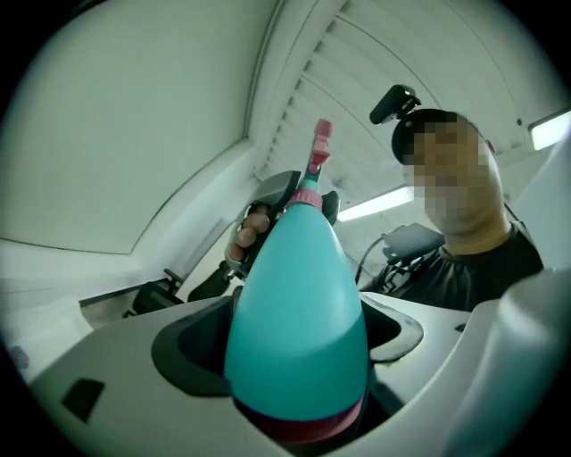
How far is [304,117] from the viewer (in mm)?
1448

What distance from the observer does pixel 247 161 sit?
6.845 feet

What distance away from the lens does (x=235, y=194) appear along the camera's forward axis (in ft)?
8.704

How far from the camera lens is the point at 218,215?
2455 mm

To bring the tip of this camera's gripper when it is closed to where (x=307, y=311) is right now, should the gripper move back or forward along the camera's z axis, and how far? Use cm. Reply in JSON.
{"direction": "back", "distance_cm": 4.7}

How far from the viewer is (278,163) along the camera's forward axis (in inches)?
96.92

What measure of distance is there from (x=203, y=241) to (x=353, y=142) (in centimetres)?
286.8

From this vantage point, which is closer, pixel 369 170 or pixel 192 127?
pixel 192 127

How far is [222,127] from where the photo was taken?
1246 millimetres

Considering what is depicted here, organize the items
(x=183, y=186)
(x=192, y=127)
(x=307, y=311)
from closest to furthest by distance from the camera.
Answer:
(x=307, y=311) → (x=192, y=127) → (x=183, y=186)

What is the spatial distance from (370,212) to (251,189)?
231.9cm

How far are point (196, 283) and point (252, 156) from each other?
7.192 feet

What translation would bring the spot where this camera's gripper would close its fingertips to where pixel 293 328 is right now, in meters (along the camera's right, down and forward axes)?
(-0.006, -0.003, -0.050)

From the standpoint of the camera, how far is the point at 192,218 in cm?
173.9

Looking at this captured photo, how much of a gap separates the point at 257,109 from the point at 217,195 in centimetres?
142.0

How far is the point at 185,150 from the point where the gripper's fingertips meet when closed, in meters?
1.608

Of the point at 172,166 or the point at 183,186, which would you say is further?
the point at 183,186

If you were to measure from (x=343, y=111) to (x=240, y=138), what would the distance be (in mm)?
1476

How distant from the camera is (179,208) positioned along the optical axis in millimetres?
1405

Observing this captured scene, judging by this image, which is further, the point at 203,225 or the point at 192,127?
the point at 203,225

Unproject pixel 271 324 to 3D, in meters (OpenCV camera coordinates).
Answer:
(-0.009, 0.050, 0.062)

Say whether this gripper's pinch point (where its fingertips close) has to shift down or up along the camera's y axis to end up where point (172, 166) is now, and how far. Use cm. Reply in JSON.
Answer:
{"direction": "up", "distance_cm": 67.1}

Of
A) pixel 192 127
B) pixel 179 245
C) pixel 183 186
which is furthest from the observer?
pixel 179 245

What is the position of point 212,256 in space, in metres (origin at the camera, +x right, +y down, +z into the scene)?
(-1.164, 0.423, 1.874)

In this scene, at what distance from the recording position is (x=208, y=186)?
1.585 metres

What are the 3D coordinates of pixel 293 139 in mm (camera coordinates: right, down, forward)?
(72, -1359, 1832)

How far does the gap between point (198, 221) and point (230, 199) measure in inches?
32.40
